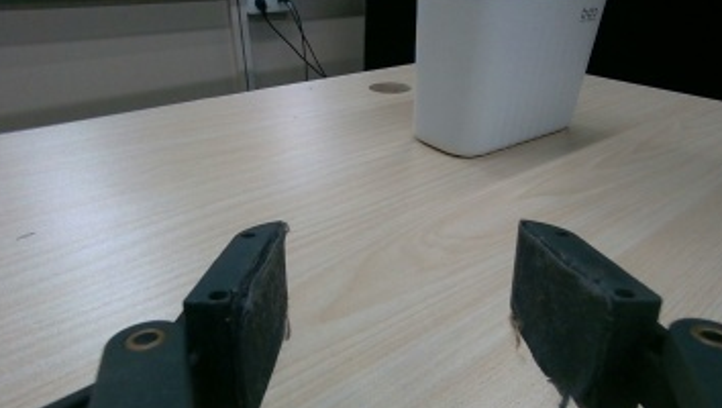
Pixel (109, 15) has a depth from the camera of 127.9 cm.
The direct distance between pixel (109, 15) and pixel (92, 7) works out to 4.2 cm.
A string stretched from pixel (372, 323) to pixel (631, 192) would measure 21.2 cm.
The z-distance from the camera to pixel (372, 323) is 18.0 cm.
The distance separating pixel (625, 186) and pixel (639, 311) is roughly 26.7 cm.
